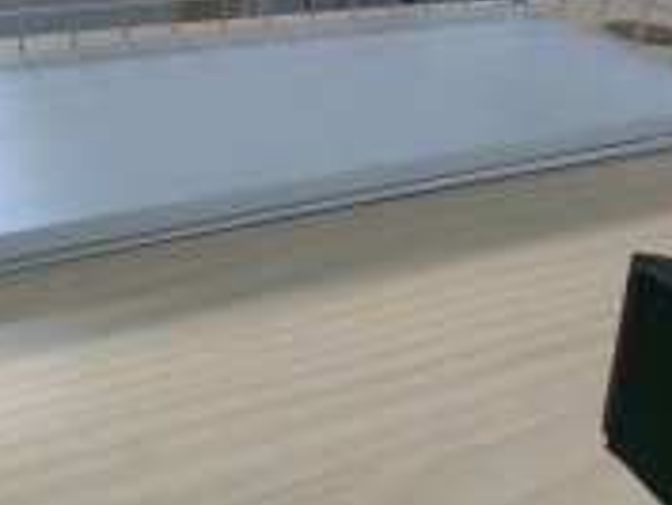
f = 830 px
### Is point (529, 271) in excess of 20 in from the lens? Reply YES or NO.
NO.

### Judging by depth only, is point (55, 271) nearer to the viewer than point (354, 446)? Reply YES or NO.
NO.

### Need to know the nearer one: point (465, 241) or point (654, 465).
point (654, 465)

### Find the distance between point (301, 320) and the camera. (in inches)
9.5

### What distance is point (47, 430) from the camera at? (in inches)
7.5

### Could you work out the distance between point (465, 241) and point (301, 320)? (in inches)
3.0

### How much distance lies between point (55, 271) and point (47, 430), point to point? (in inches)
2.7

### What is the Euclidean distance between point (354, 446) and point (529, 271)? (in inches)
4.1

